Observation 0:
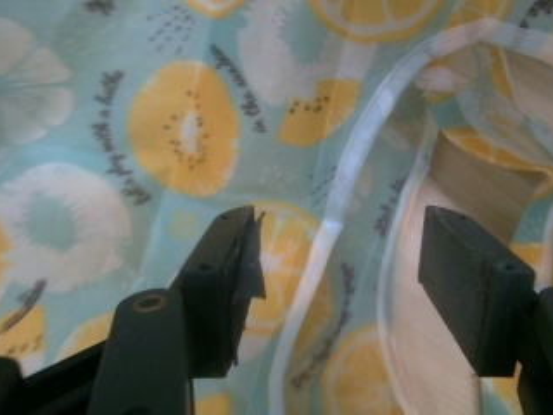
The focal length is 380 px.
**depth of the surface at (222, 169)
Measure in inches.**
6.7 inches from the camera.

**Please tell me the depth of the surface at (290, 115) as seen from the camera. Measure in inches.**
Maybe 6.7 inches.

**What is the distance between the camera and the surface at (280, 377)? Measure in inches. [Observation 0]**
6.0 inches.

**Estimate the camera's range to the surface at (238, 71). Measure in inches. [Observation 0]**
It's roughly 6.8 inches from the lens.

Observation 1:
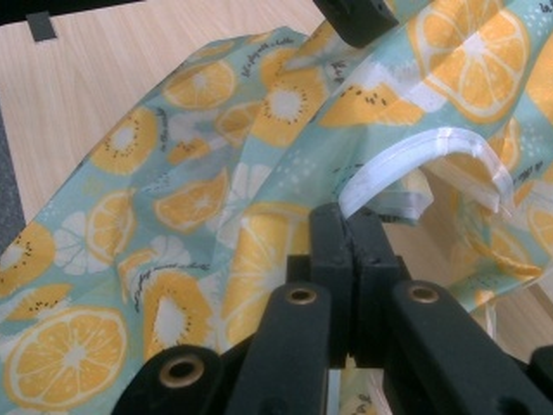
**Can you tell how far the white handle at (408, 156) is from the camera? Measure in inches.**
Around 4.7 inches.

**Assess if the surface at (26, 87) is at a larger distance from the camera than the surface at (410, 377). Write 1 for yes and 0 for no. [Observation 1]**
1

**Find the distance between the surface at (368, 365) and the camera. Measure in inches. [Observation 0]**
Roughly 5.9 inches from the viewpoint.

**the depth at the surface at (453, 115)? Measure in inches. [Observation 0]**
It's about 6.4 inches away.

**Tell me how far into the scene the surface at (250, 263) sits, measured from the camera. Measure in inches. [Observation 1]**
Roughly 5.3 inches from the viewpoint.

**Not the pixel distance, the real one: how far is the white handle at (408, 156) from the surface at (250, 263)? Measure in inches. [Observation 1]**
About 2.6 inches apart.

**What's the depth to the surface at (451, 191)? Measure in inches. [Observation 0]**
It's 6.2 inches away.

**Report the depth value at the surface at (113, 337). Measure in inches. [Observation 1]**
Somewhere near 8.9 inches.

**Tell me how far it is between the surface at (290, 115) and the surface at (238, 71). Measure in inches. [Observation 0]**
My estimate is 1.3 inches.

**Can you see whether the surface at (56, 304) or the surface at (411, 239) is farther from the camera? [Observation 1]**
The surface at (411, 239), I'd say.

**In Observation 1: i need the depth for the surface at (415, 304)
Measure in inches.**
Maybe 2.6 inches.

